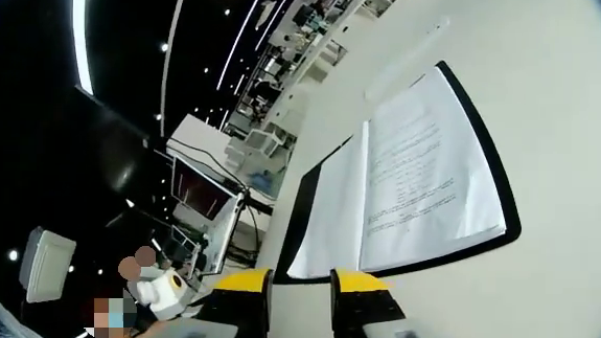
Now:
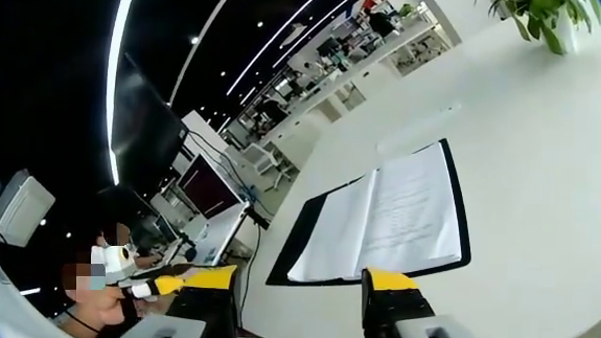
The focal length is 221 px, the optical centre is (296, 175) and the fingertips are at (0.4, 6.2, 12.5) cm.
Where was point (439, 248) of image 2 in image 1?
[470, 218]
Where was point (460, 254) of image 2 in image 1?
[504, 224]
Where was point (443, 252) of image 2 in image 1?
[478, 224]
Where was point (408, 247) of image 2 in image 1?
[423, 221]
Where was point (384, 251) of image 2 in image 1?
[391, 231]
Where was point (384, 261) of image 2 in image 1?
[392, 245]
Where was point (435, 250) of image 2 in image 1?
[465, 223]
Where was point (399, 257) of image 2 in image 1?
[413, 239]
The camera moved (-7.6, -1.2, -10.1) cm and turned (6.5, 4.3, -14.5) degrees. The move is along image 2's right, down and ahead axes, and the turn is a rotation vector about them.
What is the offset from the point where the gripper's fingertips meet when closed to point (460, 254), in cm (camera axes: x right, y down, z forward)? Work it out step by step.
In image 1: (504, 224)
Lens distortion: noticeable, but triangulation still works here
Corrected for the turn = (504, 224) rotated by (-6.5, -4.3, 14.5) degrees = (462, 295)
Shift in y = 295 − 254 = 41 px
Pixels from centre = 295 − 175 = 120 px
Depth = (focal length × move down − pixels from centre × move ahead) ÷ shift = (221 × (-1.2) − 120 × (-10.1)) ÷ 41 = (-265.2 − (-1212)) ÷ 41 = 946.8 ÷ 41 = 23.1 cm
Right of the camera ≈ 22.8 cm
Down from the camera ≈ 11.0 cm
Offset = (right, down, depth) − fingertips = (22.8, 11.0, 23.1) − (0.4, 6.2, 12.5) = (22.4, 4.8, 10.6) cm
Would the fingertips close on that exact spot? no
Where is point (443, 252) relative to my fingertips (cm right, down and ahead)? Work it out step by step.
In image 1: (478, 224)
Lens distortion: noticeable, but triangulation still works here
Corrected for the turn = (478, 224) rotated by (-6.5, -4.3, 14.5) degrees = (438, 289)
Shift in y = 289 − 252 = 37 px
Pixels from centre = 289 − 175 = 114 px
Depth = (focal length × move down − pixels from centre × move ahead) ÷ shift = (221 × (-1.2) − 114 × (-10.1)) ÷ 37 = (-265.2 − (-1151.4)) ÷ 37 = 886.2 ÷ 37 = 24.0 cm
Right of the camera ≈ 20.1 cm
Down from the camera ≈ 10.5 cm
Offset = (right, down, depth) − fingertips = (20.1, 10.5, 24.0) − (0.4, 6.2, 12.5) = (19.7, 4.3, 11.5) cm
Would the fingertips close on that exact spot? no
